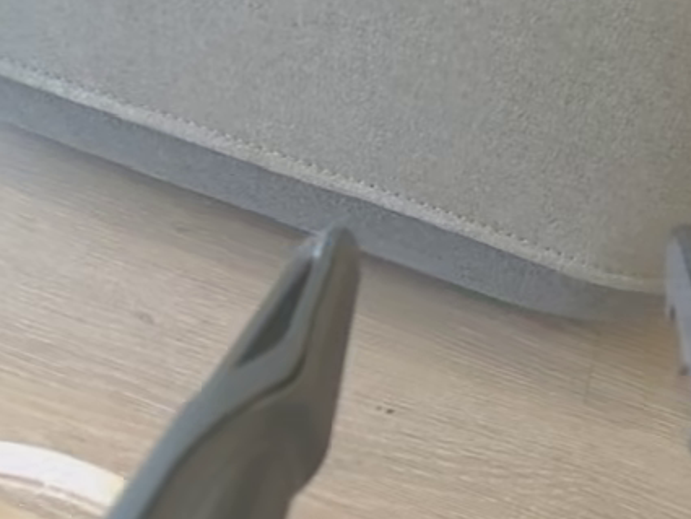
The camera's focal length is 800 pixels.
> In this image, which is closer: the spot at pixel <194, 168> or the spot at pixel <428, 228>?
the spot at pixel <428, 228>
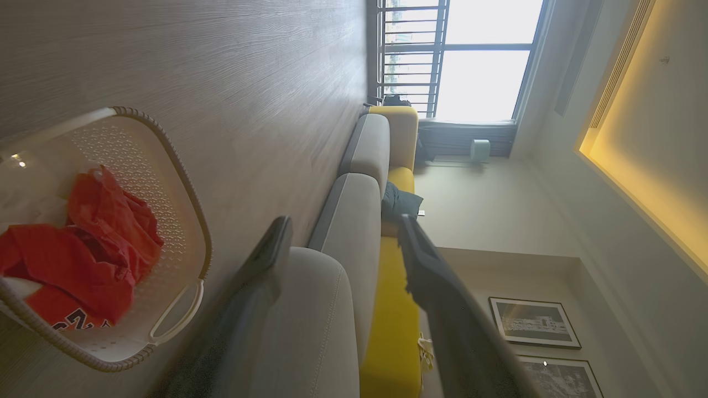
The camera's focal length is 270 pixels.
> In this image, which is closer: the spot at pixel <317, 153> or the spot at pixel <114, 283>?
the spot at pixel <114, 283>
